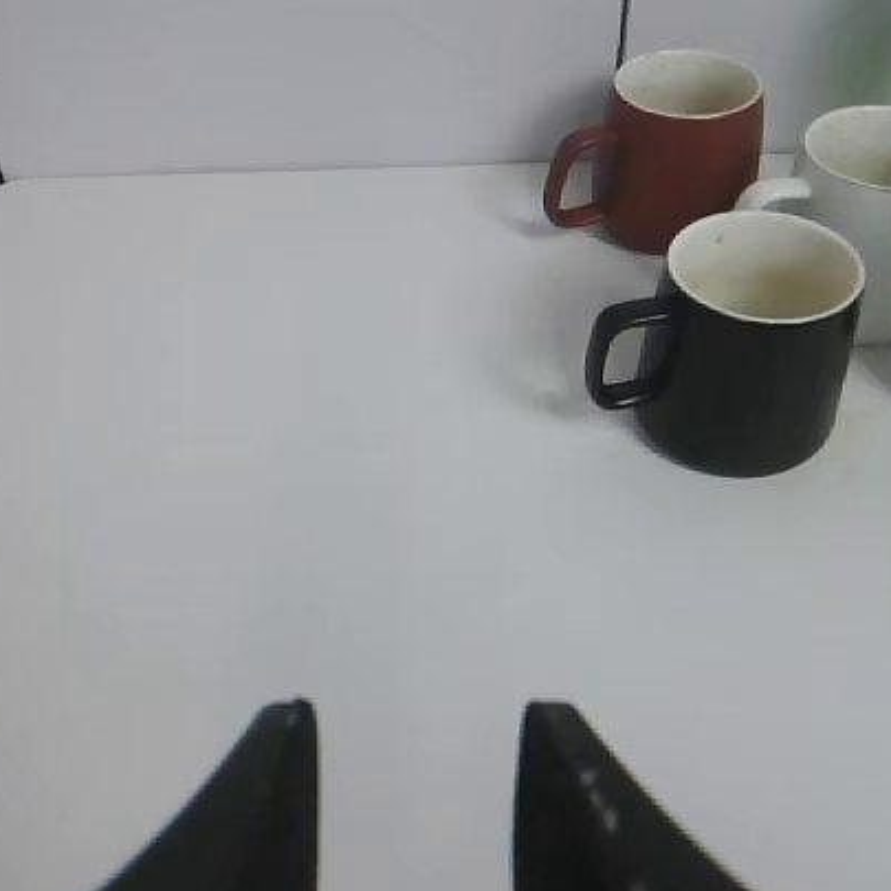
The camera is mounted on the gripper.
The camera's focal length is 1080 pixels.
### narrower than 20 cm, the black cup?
Yes.

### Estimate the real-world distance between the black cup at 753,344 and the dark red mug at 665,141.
17.6 cm.

